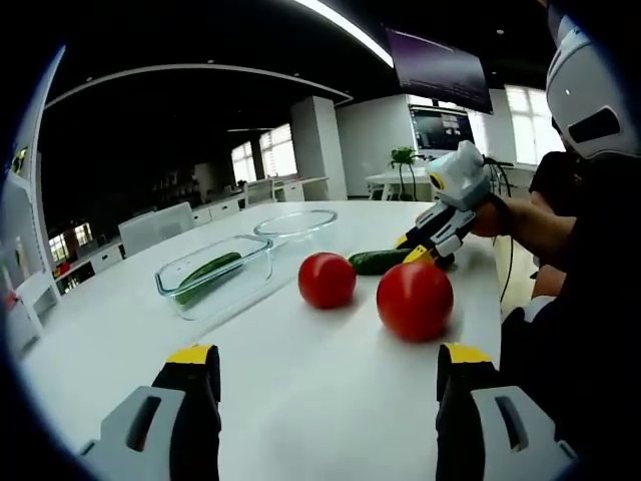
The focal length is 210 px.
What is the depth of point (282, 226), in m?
0.477
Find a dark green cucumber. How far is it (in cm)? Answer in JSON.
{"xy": [375, 263], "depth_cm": 30.0}
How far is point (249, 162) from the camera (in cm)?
443.9
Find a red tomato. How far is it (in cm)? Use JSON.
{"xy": [326, 275], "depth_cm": 22.7}
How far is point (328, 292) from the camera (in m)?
0.227
